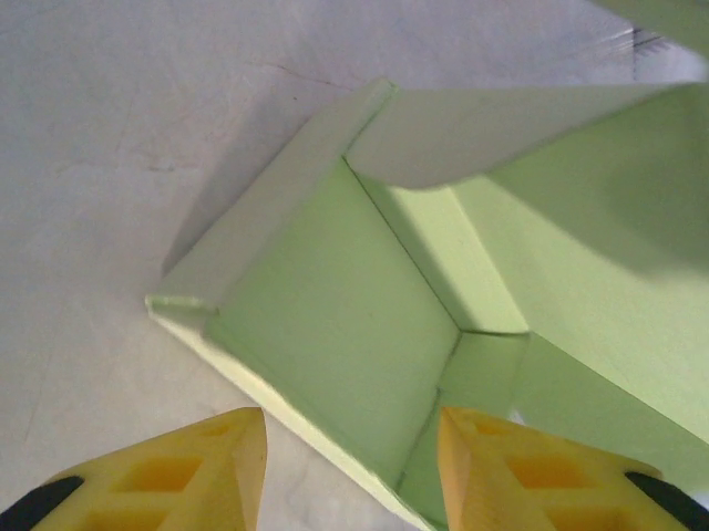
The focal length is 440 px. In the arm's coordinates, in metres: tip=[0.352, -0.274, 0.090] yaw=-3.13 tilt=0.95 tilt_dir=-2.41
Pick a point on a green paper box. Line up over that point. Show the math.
Green paper box: pixel (419, 288)
Spot straight below the gripper: (197, 393)
Error right in the picture ≈ 0.110 m
Error up in the picture ≈ 0.038 m
Picture right, in the arm's axes = (cos(yaw), sin(yaw)) = (cos(-3.13), sin(-3.13)) = (-1.000, -0.012)
Picture up, in the arm's axes = (-sin(yaw), cos(yaw)) = (0.012, -1.000)
Move = error right × picture right + error up × picture up = 0.110 × (-1.000, -0.012) + 0.038 × (0.012, -1.000) = (-0.110, -0.039) m
Target = tip + move = (0.352, -0.274) + (-0.110, -0.039) = (0.242, -0.313) m
Length of the move = √((-0.110)² + (-0.039)²) = 0.117 m
Already lined up (within 0.02 m)? 0.117 ≥ 0.02, so no
